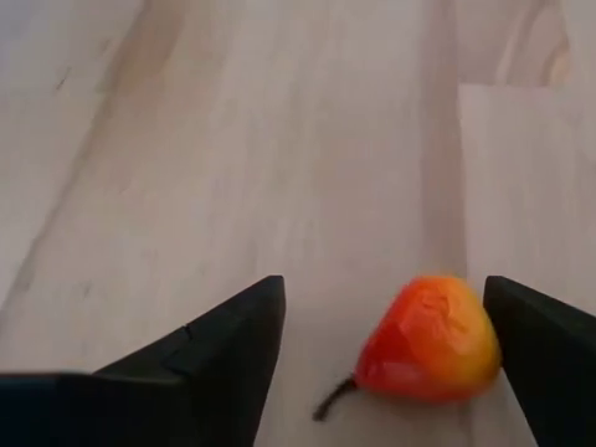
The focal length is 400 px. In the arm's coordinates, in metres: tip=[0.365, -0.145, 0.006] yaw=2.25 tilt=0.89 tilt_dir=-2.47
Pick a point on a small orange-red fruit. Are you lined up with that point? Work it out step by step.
Small orange-red fruit: pixel (430, 342)
Spot straight below the gripper: (385, 308)
Offset right in the picture ≈ 0.007 m
Offset up in the picture ≈ -0.016 m
Picture right, in the arm's axes = (cos(yaw), sin(yaw)) = (cos(2.25), sin(2.25)) = (-0.628, 0.778)
Picture up, in the arm's axes = (-sin(yaw), cos(yaw)) = (-0.778, -0.628)
Move = offset right * picture right + offset up * picture up = 0.007 * (-0.628, 0.778) + (-0.016) * (-0.778, -0.628) = (0.008, 0.015) m
New position = tip + move = (0.365, -0.145) + (0.008, 0.015) = (0.373, -0.130) m
Length of the move = sqrt(0.008^2 + 0.015^2) = 0.017 m
Lined up (within 0.02 m)? 0.017 < 0.02, so yes
